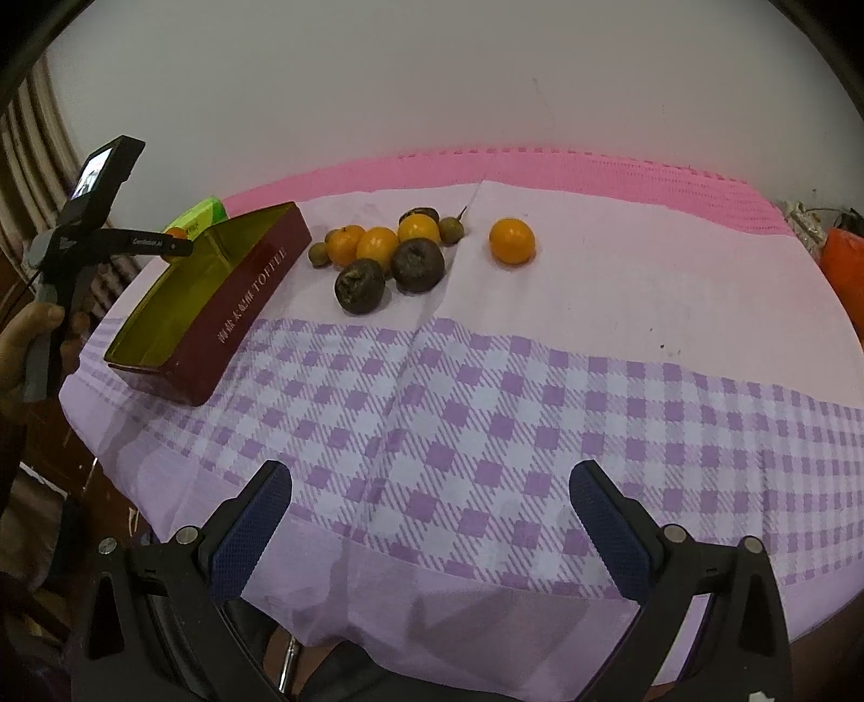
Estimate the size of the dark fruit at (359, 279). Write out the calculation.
Physical size ≈ 4.1 cm
Edge pixels: (359, 259), (359, 314)
Size in the image = 314 - 259 = 55 px
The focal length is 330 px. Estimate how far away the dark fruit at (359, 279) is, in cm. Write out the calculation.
Depth = focal length × physical size / size in the image = 330 × 4.1 / 55 = 24.6 cm
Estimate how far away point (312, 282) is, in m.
0.29
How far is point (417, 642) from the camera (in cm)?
11.1
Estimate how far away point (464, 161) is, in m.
0.41
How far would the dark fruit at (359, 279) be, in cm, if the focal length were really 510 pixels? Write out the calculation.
Depth = focal length × physical size / size in the image = 510 × 4.1 / 55 = 38.0 cm
